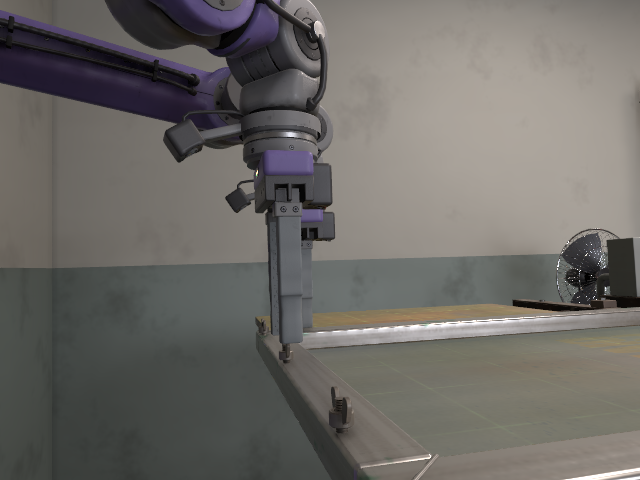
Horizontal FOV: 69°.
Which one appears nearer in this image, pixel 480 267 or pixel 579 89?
pixel 480 267

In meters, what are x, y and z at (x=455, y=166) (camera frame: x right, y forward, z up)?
(0.688, 2.362, 0.373)

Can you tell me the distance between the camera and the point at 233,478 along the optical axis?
2021 millimetres

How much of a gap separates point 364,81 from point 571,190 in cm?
127.0

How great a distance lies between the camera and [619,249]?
4.355ft

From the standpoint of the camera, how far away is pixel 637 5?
269.5 centimetres

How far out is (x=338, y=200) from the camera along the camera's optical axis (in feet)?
7.250

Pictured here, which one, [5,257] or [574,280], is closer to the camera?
[5,257]

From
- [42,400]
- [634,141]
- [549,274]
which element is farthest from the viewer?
[634,141]

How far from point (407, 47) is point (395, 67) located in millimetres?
128

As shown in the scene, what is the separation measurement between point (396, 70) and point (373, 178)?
0.564 meters

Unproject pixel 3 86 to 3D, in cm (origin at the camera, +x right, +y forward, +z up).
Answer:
(-101.3, 148.9, 49.1)

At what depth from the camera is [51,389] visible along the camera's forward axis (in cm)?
187.5

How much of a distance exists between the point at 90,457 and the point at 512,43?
2.820 meters

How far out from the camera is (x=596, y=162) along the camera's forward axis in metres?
2.561

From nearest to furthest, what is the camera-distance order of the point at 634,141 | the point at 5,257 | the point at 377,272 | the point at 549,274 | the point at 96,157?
1. the point at 5,257
2. the point at 96,157
3. the point at 377,272
4. the point at 549,274
5. the point at 634,141

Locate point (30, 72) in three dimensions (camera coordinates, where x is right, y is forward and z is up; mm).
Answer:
(-265, 425, 153)

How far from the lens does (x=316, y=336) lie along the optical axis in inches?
22.74

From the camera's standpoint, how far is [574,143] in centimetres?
253.6

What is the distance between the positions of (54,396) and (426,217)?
1817 mm

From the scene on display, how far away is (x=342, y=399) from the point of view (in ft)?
0.729

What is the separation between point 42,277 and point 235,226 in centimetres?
78.0

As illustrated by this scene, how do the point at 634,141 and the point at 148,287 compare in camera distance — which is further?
the point at 634,141
